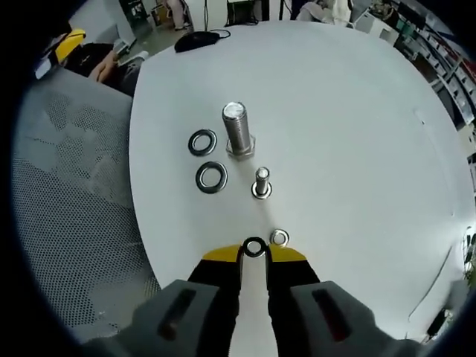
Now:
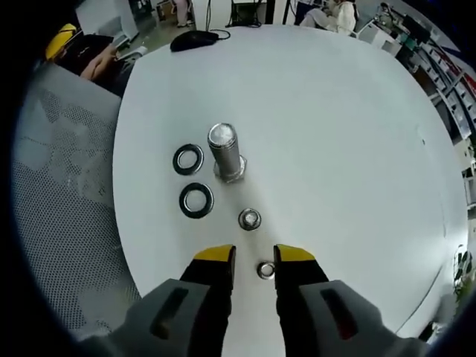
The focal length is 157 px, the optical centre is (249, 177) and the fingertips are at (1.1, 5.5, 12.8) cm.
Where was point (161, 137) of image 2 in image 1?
[173, 125]
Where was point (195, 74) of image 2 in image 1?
[201, 70]
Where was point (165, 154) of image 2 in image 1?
[180, 139]
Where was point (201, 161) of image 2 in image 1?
[215, 142]
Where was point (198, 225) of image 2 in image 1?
[214, 201]
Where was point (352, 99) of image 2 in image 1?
[350, 84]
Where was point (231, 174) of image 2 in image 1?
[243, 150]
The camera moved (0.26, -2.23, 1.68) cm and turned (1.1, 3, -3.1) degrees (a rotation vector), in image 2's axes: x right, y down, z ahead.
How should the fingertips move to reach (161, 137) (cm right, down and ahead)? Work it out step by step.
In image 1: (173, 125)
Lens distortion: too large to triangulate
Estimated depth ≈ 16.9 cm
Right of the camera ≈ -11.0 cm
Down from the camera ≈ -4.9 cm
From the fingertips = (right, down, depth) - fingertips = (-11.0, -4.9, 16.9) - (1.1, 5.5, 12.8) = (-12.1, -10.4, 4.1) cm
Between the fingers? no
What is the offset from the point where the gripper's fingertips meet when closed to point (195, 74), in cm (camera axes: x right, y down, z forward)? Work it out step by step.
In image 1: (201, 70)
Lens distortion: too large to triangulate
Estimated depth ≈ 20.6 cm
Right of the camera ≈ -8.9 cm
Down from the camera ≈ -16.8 cm
From the fingertips = (right, down, depth) - fingertips = (-8.9, -16.8, 20.6) - (1.1, 5.5, 12.8) = (-10.0, -22.3, 7.8) cm
Between the fingers? no
